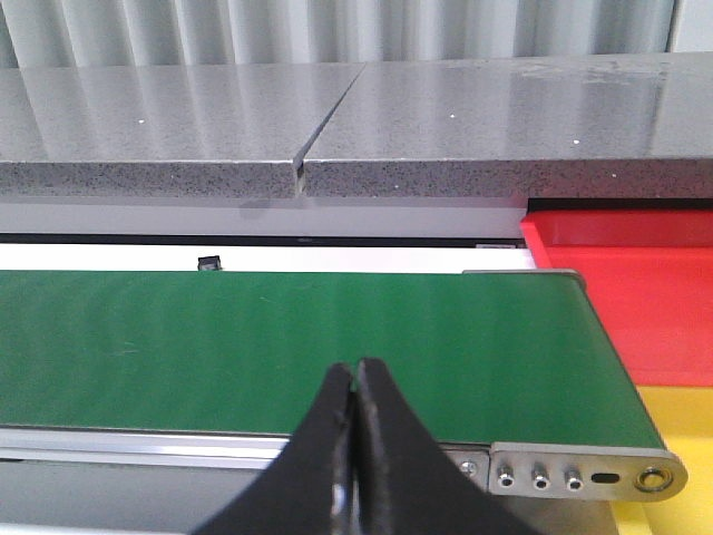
[request] Relative to the gripper, how far over to the left or right is the yellow tray located at (682, 411), in m?
[reply] right: 0.190 m
[request] how far is the yellow tray located at (682, 411) in front of gripper along the direction its pointing
Measure in m.
[reply] about 0.176 m
[request] Relative to my gripper, is the green conveyor belt located at (496, 356) on the left or the right?
[reply] right
[request] How much more must the gripper move forward for its fingers to be level with the green conveyor belt located at (496, 356), in m?
[reply] about 0.160 m
[request] Estimate the vertical offset, in the gripper frame, from the end-effector axis to the yellow tray located at (682, 411). Measure in m.
[reply] down: 0.130 m
